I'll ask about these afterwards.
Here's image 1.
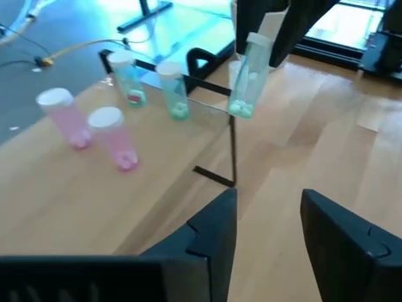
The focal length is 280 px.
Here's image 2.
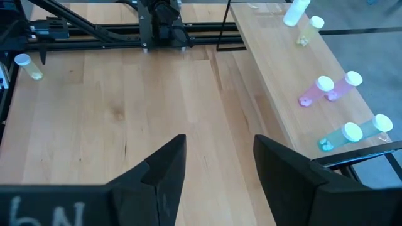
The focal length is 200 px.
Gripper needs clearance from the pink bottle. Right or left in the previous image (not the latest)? right
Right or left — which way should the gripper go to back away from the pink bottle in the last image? left
